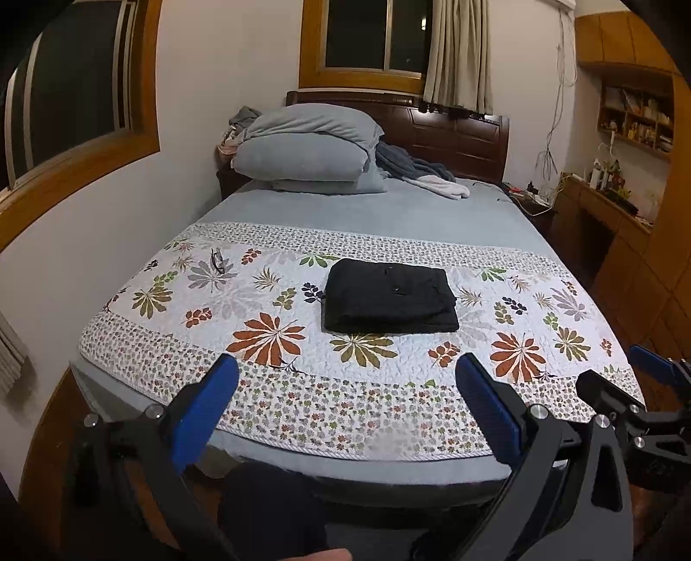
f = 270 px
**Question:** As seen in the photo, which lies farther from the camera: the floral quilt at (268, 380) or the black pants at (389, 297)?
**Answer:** black pants

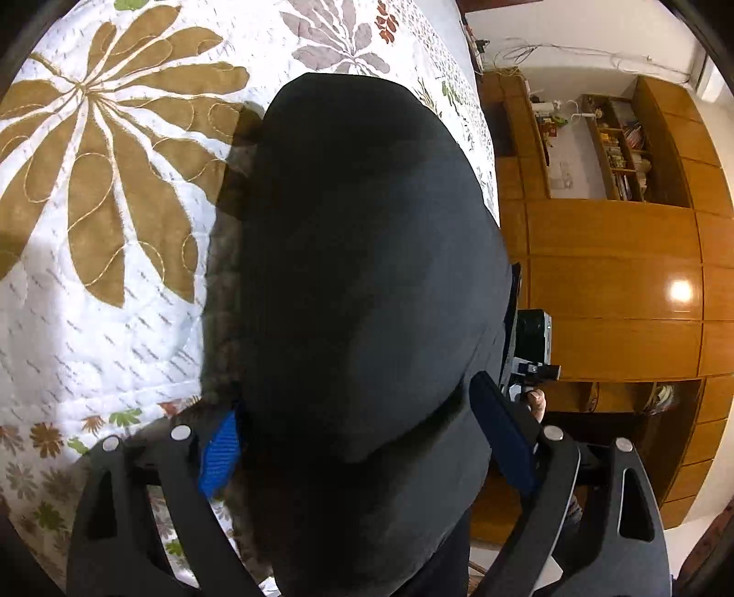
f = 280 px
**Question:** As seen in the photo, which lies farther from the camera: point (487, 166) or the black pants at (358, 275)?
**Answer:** point (487, 166)

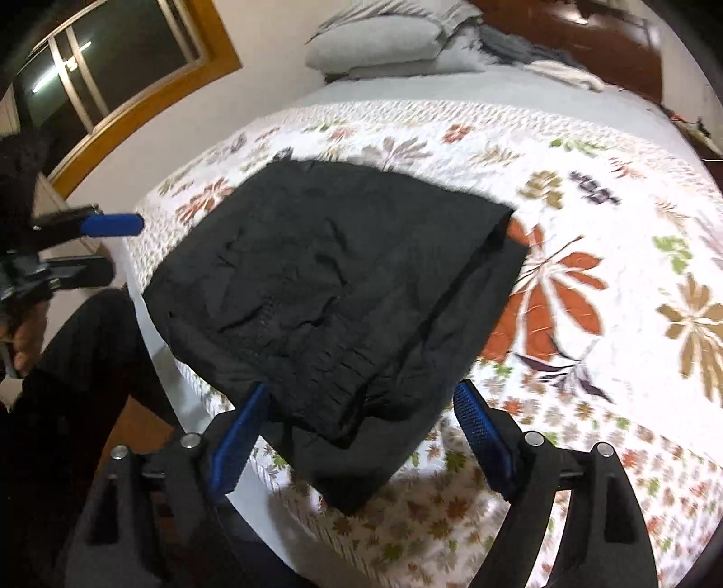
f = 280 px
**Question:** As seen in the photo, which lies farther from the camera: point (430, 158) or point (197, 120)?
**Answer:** point (197, 120)

